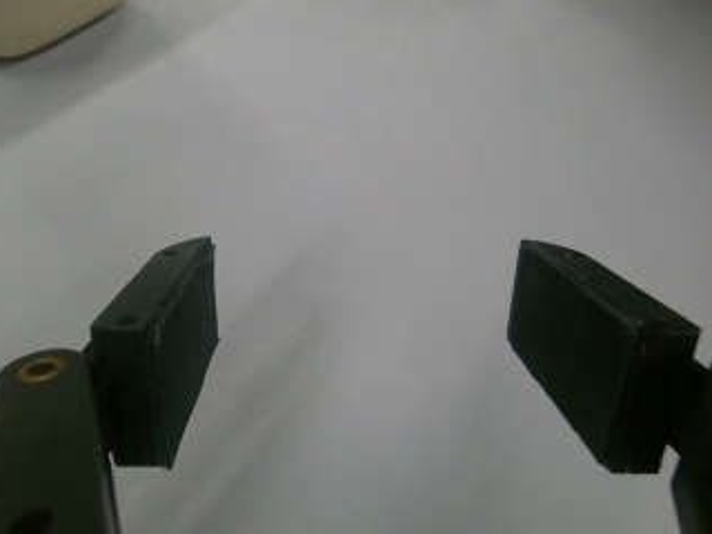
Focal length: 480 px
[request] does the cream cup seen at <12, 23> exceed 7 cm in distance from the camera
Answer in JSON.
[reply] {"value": true}
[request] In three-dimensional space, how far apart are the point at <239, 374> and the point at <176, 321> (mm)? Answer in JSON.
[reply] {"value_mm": 80}
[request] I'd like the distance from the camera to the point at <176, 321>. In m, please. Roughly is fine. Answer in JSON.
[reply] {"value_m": 0.08}
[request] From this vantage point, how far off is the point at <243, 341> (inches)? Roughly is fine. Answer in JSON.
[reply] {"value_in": 6}
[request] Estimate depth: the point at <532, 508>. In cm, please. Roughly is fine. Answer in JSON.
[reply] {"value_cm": 16}
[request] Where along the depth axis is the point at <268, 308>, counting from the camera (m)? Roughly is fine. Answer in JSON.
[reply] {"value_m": 0.17}
